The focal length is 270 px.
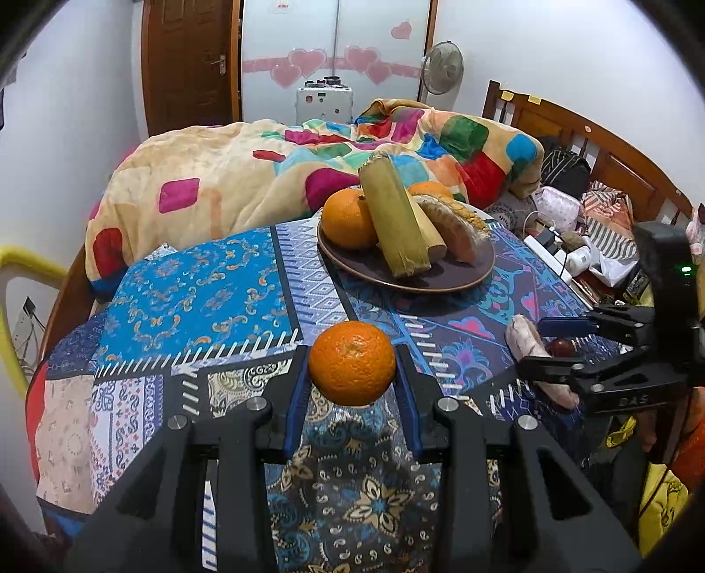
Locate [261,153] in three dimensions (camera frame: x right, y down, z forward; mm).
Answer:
(-220, -315, 572)

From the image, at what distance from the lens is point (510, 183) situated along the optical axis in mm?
612

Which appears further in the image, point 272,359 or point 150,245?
point 150,245

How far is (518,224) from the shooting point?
28.03 inches

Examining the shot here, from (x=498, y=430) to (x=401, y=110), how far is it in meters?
1.09

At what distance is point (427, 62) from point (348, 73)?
0.65 m

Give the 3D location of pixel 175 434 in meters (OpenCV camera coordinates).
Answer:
(-0.051, 0.043, 0.056)

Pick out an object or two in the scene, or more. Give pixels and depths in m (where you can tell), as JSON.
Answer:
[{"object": "colourful blanket", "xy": [265, 176], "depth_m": 0.505}, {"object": "brown plate", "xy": [397, 282], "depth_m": 0.235}, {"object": "wooden headboard", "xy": [595, 141]}]

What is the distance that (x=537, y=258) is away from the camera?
12.09 inches

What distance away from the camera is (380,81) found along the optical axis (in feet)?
5.58

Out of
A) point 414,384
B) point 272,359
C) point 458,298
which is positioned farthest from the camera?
point 458,298

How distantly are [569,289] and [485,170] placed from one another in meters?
0.47

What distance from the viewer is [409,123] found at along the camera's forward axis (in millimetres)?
820

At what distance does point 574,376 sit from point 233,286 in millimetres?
289

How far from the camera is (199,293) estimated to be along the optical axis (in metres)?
0.23

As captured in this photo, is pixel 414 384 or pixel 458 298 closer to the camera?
pixel 414 384

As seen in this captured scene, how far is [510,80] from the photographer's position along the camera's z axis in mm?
1082

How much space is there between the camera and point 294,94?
1.61m
